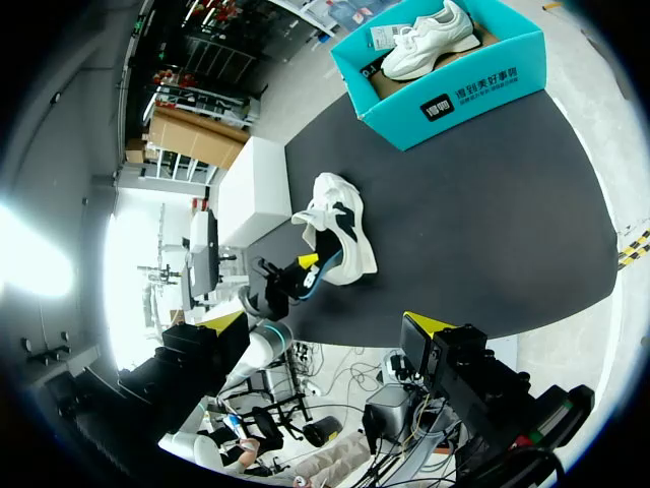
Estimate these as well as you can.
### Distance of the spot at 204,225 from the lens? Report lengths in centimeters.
163.6

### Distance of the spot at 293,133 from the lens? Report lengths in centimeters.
217.1

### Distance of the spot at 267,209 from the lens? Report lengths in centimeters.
63.2

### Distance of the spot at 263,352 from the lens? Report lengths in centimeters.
41.5

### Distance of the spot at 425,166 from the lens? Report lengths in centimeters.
38.8

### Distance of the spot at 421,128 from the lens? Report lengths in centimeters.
34.6

